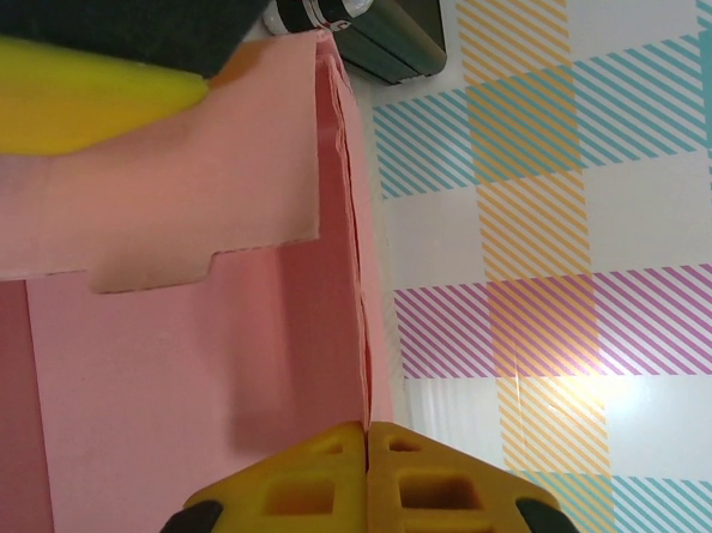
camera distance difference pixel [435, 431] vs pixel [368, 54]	0.120 m.
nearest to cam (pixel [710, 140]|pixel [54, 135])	Pixel [54, 135].
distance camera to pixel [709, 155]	0.347 m.
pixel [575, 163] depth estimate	0.382 m.
